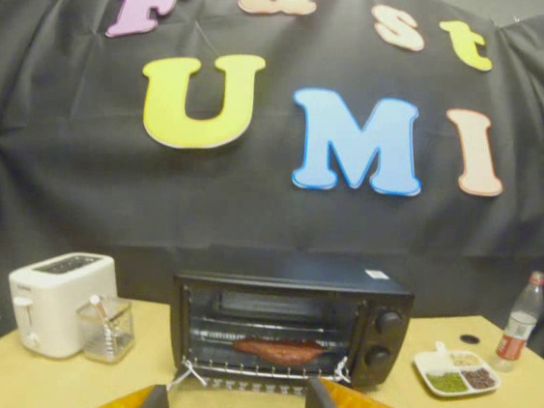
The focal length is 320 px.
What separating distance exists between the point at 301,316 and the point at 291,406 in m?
0.263

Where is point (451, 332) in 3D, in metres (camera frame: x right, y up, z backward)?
(0.484, -0.347, -0.640)

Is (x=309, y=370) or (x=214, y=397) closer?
(x=214, y=397)

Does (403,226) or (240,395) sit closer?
(240,395)

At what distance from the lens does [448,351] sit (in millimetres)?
509

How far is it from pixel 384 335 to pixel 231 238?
49.5 cm

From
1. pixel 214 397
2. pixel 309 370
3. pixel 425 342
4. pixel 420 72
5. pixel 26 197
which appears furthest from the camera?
pixel 420 72

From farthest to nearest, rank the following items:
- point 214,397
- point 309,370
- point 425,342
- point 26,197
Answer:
point 26,197 → point 425,342 → point 309,370 → point 214,397

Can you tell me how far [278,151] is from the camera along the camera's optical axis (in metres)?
0.820

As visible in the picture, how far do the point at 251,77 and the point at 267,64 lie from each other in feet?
0.262

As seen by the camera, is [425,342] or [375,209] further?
[375,209]

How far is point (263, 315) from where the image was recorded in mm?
628

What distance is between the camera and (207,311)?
1.890ft

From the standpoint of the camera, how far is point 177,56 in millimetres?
826

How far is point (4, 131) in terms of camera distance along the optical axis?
2.413ft

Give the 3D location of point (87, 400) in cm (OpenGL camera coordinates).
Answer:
(-27.1, -33.1, -31.2)

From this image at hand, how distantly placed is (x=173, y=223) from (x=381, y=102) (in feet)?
2.377

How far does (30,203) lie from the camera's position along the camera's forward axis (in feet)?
2.417

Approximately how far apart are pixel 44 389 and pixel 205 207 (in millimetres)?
614

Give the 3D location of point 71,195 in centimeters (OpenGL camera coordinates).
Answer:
(-57.4, 4.6, -75.9)

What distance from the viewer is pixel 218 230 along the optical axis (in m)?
0.796

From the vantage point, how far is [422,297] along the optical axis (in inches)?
30.72

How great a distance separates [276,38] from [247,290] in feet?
2.801
